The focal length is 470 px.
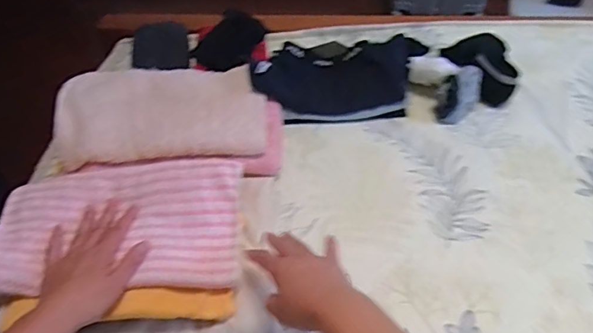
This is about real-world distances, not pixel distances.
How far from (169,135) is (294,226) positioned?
22.8 cm

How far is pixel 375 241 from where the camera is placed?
2.083ft

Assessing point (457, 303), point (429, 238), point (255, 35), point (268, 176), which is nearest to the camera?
point (457, 303)

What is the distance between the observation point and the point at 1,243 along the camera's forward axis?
56.9 cm

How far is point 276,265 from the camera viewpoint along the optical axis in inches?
18.55

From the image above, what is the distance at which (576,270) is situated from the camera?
1.961 feet

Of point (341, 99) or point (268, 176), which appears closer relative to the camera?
point (268, 176)

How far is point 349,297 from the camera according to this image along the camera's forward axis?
1.330 ft

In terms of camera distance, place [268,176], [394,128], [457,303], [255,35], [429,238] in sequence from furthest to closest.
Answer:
1. [255,35]
2. [394,128]
3. [268,176]
4. [429,238]
5. [457,303]

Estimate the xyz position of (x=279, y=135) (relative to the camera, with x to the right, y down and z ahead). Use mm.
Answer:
(-27, -48, 737)

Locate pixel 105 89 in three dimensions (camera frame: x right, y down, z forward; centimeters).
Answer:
(-32.7, -13.2, 80.2)

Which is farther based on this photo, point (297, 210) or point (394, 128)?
point (394, 128)

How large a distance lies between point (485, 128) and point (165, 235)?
1.725 ft

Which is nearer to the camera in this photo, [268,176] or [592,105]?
[268,176]

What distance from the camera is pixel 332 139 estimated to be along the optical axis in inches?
30.14

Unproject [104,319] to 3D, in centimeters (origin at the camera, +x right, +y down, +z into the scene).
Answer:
(-21.1, 16.8, 52.0)

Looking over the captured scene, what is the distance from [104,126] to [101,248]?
266mm

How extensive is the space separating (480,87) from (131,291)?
612 millimetres

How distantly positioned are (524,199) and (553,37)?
0.417 m

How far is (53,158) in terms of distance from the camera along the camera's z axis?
0.778m

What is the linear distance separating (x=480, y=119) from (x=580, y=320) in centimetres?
34.4

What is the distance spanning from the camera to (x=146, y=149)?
686mm

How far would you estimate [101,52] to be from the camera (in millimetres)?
1062
